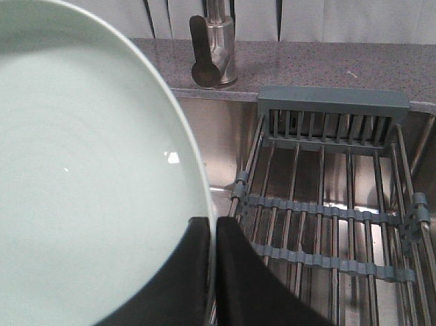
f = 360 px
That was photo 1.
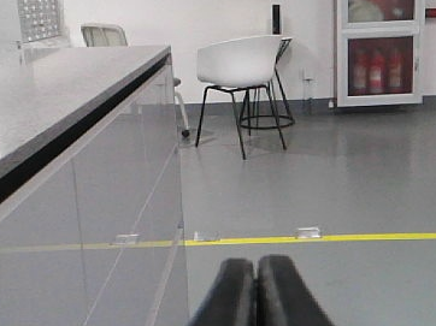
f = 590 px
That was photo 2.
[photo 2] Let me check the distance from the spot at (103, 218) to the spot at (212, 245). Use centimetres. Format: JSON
{"result_cm": 179.0}

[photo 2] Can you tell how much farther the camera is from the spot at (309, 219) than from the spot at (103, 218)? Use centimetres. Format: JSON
{"result_cm": 197.2}

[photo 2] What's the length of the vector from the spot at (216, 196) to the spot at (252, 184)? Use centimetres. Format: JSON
{"result_cm": 25.3}

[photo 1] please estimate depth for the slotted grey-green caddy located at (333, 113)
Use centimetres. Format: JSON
{"result_cm": 49.6}

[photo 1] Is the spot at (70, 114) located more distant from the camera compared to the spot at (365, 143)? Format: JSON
{"result": false}

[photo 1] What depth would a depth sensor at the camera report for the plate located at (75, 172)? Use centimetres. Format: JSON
{"result_cm": 15.3}

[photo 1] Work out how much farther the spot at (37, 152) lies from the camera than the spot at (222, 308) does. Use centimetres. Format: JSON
{"result_cm": 7.0}

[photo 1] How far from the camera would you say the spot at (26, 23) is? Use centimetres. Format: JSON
{"result_cm": 14.5}

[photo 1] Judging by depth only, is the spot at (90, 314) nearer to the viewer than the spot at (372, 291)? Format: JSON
{"result": true}

